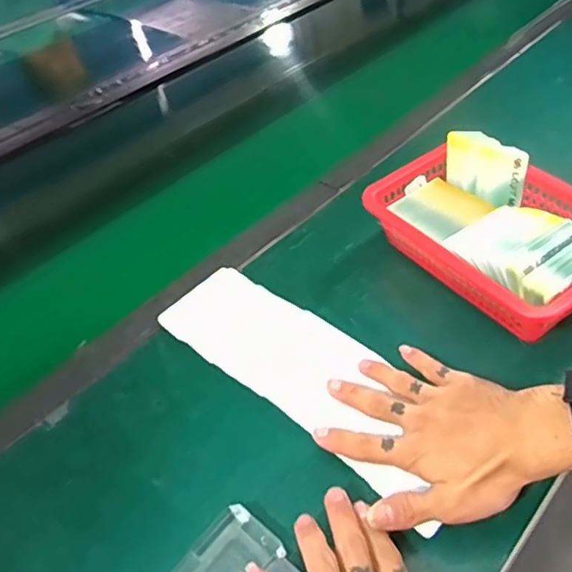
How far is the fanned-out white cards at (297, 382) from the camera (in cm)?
48.4
